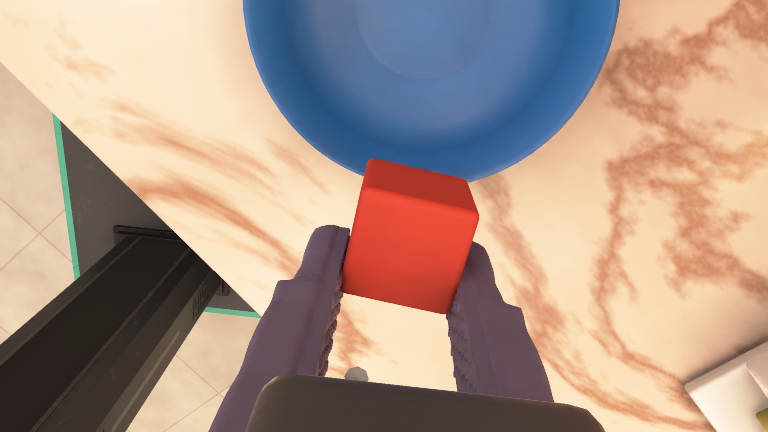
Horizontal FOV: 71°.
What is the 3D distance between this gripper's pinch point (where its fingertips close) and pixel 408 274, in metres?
0.032

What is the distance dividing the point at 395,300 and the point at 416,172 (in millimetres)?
36

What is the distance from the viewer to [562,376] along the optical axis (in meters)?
0.286

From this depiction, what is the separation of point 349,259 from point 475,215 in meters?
0.033

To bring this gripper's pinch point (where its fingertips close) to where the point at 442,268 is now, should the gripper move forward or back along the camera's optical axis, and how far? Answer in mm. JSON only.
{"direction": "back", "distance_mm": 33}

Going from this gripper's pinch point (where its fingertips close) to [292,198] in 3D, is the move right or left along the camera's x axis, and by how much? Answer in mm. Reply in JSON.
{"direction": "left", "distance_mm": 47}

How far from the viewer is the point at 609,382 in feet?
0.940

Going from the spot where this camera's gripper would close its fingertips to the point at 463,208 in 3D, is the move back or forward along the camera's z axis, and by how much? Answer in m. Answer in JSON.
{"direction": "back", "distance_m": 0.037}

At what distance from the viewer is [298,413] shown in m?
0.044

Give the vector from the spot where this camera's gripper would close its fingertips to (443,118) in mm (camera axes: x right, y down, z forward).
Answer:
(20, -53, 55)

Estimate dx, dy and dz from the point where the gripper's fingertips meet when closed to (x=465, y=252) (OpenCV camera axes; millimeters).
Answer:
(16, -4, -34)

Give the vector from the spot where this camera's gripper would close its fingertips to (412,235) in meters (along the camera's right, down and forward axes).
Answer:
(0.003, -0.008, -0.036)

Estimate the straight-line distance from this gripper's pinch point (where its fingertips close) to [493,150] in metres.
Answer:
0.064

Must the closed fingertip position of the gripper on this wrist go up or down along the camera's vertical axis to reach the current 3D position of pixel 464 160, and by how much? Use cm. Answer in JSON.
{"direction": "up", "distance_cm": 3.4}

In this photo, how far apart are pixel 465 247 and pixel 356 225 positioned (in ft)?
0.090

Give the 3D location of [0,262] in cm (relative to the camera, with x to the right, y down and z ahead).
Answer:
(-93.8, 11.4, 131.8)

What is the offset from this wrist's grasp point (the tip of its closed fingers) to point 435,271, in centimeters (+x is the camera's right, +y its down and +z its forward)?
(0.9, 0.1, -3.2)

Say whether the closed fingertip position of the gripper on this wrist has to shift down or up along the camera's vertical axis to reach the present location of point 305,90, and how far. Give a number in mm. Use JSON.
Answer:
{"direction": "up", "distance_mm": 61}

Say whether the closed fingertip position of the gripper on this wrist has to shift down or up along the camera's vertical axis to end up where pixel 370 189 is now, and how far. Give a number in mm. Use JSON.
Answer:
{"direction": "up", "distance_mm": 19}

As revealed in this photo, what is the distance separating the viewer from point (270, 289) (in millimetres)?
273
